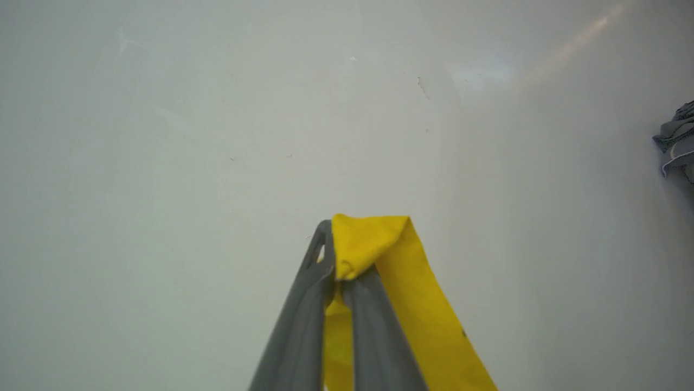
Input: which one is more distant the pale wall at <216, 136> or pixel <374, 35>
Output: pixel <374, 35>
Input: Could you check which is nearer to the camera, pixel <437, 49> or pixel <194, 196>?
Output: pixel <194, 196>
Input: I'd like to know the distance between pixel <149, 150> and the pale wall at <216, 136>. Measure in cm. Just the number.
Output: 9.7
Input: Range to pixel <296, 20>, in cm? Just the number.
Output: 52.3
